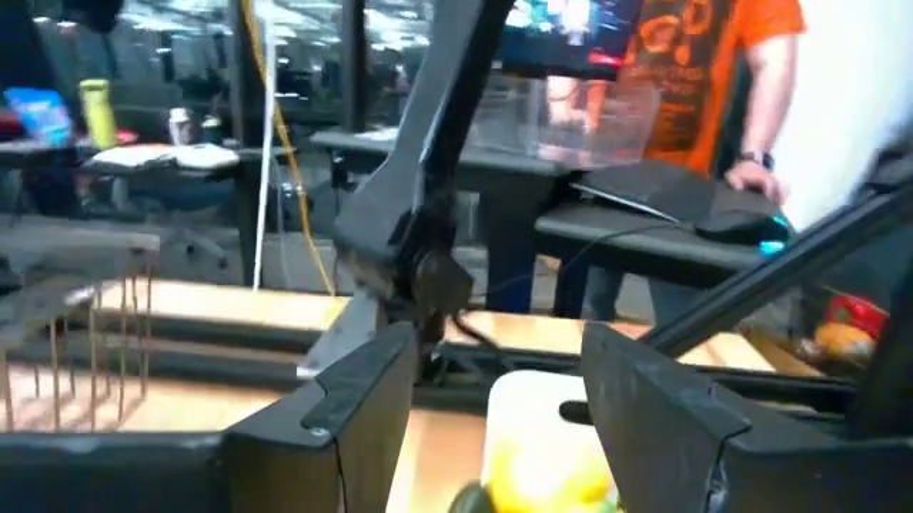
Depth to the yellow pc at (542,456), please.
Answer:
I'd say 0.253 m.
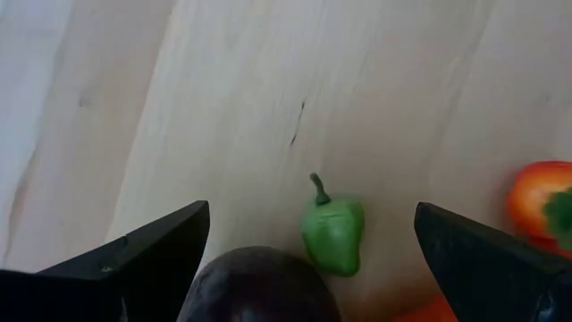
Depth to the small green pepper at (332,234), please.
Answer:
I'd say 0.116 m.
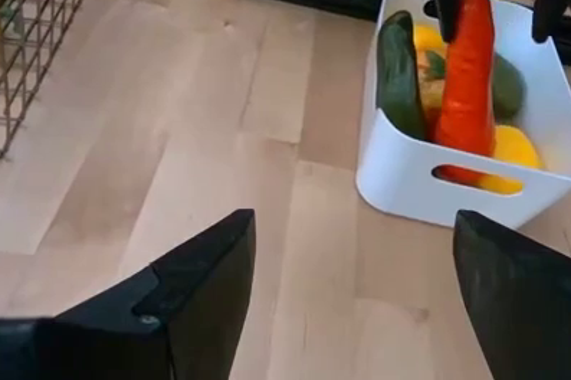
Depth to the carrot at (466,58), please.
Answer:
I'd say 0.265 m.
